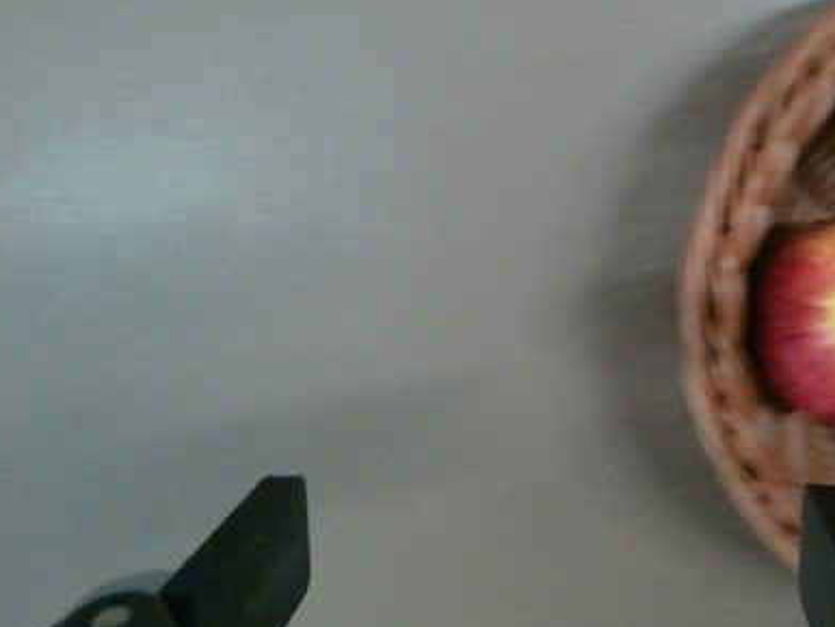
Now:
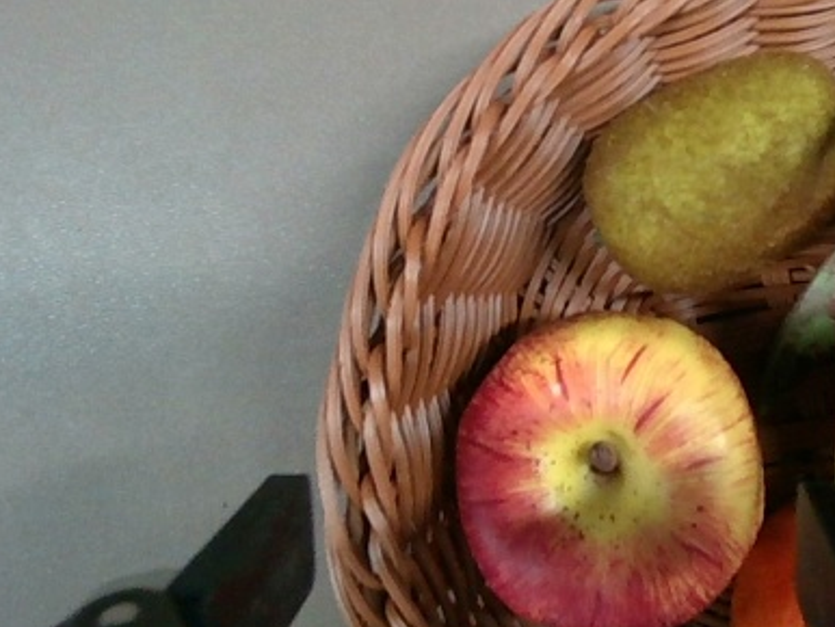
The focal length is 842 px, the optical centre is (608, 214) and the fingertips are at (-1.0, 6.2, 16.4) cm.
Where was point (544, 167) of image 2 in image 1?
[818, 117]
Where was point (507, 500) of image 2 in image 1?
[807, 334]
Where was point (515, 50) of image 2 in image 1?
[820, 40]
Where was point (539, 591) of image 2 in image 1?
[829, 393]
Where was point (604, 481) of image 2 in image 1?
out of view
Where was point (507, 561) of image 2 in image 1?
[807, 374]
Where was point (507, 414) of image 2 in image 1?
[806, 279]
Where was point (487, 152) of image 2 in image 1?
[804, 109]
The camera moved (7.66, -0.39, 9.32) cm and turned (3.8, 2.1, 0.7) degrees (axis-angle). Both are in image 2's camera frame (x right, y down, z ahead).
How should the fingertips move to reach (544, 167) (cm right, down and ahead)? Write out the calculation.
In image 1: (818, 117)
Lens distortion: small
With the camera's turn undone = (818, 117) rotated by (-3.8, -2.1, -0.7) degrees = (784, 171)
Disparity in x = 784 - 544 = 240 px
Pixels from centre = 784 - 608 = 176 px
Depth = (focal length * move right - pixels from centre * move ahead) / disparity = (842 * 7.66 - 176 * 9.32) / 240 = (6449.72 - 1640.32) / 240 = 4809.4 / 240 = 20.0 cm
Right of the camera = (x - centre x) * depth / focal length = (544 - 608) * 20.0 / 842 = -1.5 cm
Down from the camera = (y - centre y) * depth / focal length = (167 - 214) * 20.0 / 842 = -1.1 cm
From the fingertips = (right, down, depth) - fingertips = (-1.5, -1.1, 20.0) - (-1.0, 6.2, 16.4) = (-0.5, -7.3, 3.6) cm
Between the fingers? no
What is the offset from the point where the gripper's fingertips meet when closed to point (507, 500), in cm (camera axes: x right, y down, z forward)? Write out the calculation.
In image 1: (807, 334)
Lens distortion: small
With the camera's turn undone = (807, 334) rotated by (-3.8, -2.1, -0.7) degrees = (779, 388)
Disparity in x = 779 - 507 = 272 px
Pixels from centre = 779 - 608 = 171 px
Depth = (focal length * move right - pixels from centre * move ahead) / disparity = (842 * 7.66 - 171 * 9.32) / 272 = (6449.72 - 1593.72) / 272 = 4856 / 272 = 17.9 cm
Right of the camera = (x - centre x) * depth / focal length = (507 - 608) * 17.9 / 842 = -2.1 cm
Down from the camera = (y - centre y) * depth / focal length = (500 - 214) * 17.9 / 842 = 6.1 cm
From the fingertips = (right, down, depth) - fingertips = (-2.1, 6.1, 17.9) - (-1.0, 6.2, 16.4) = (-1.1, -0.1, 1.5) cm
Between the fingers? maybe
